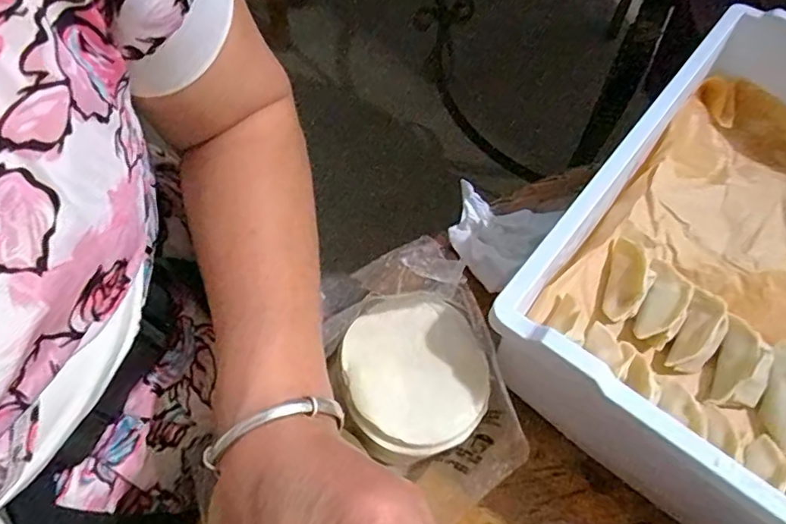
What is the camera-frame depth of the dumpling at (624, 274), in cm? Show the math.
Edges: (629, 239), (615, 322)
Actual size across the view ≈ 6.0 cm
Size in pixels = √((629 - 615)² + (322 - 239)²) = 84 px
Focal length ≈ 550 px
Depth = focal length · actual size / size in pixels = 550 · 6.0 / 84 = 39.3 cm
